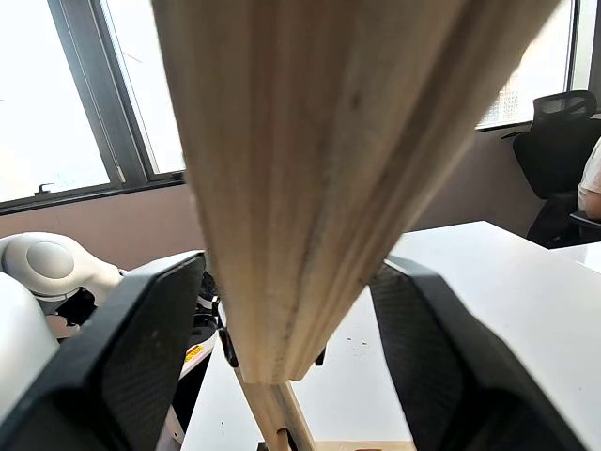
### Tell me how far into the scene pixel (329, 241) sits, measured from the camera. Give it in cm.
6.9 centimetres

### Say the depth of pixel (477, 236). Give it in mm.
789 millimetres

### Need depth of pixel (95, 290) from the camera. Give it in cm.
33.7 centimetres

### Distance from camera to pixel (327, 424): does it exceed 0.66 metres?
No

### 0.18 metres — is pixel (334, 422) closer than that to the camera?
No

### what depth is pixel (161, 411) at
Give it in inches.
2.9 inches

